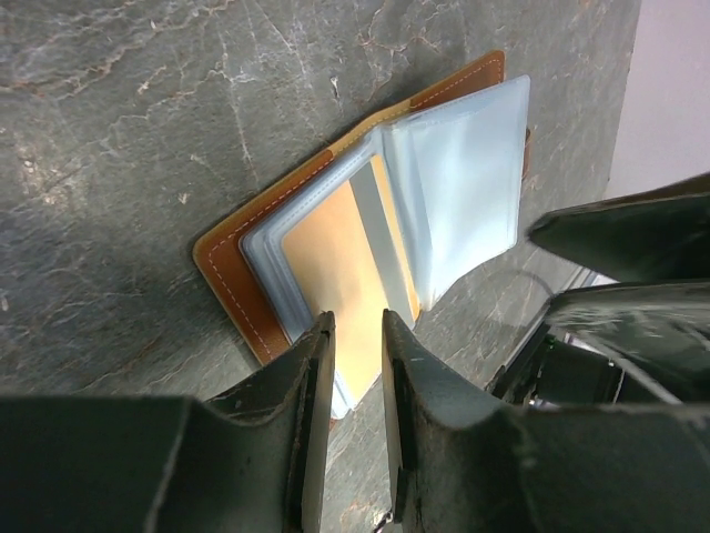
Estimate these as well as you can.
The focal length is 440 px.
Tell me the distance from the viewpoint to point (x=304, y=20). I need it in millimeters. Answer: 130
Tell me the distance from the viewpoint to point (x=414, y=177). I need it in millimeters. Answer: 164
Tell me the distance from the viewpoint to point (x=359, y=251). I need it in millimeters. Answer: 159
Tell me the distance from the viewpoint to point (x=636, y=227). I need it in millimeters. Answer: 157
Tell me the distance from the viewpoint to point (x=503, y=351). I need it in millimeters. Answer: 371
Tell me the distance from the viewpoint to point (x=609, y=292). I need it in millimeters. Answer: 131
